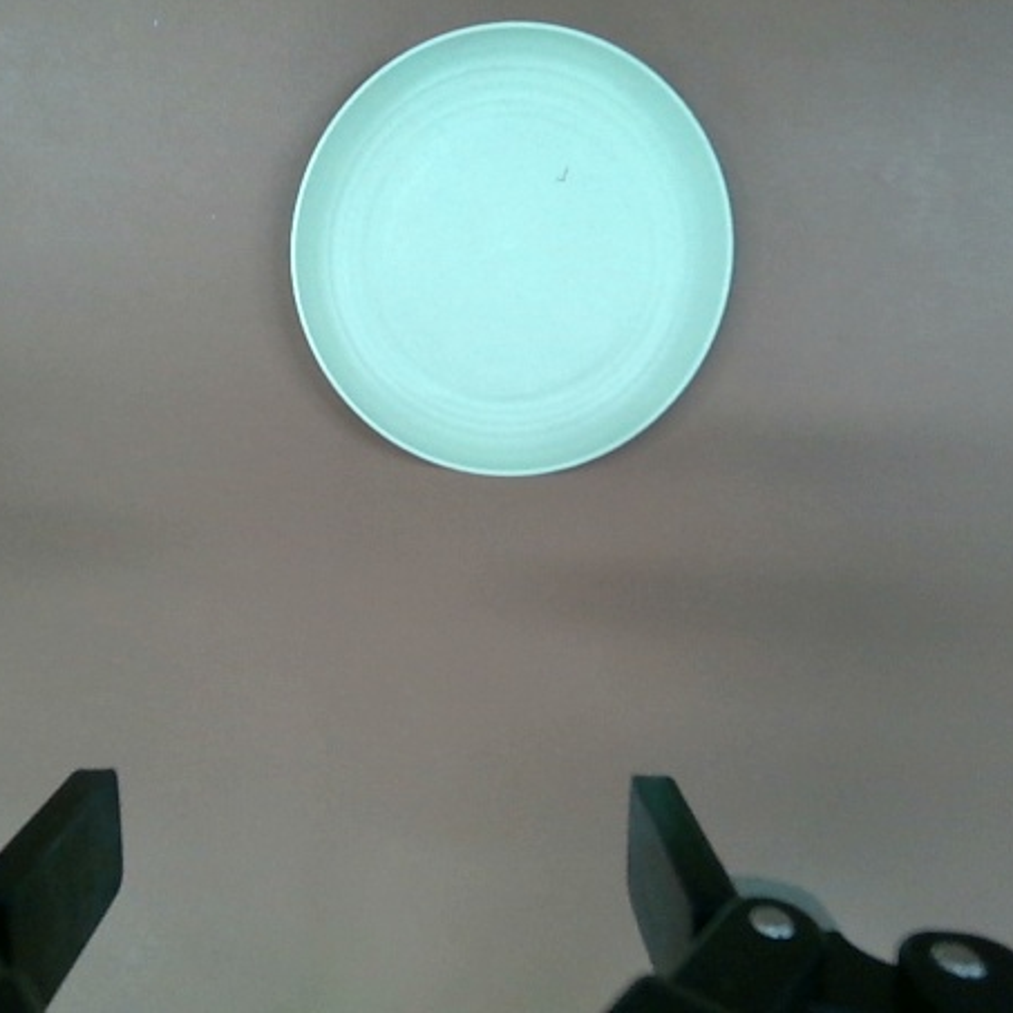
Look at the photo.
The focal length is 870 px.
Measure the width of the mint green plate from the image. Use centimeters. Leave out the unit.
22.7
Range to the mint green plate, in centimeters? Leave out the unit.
46.0
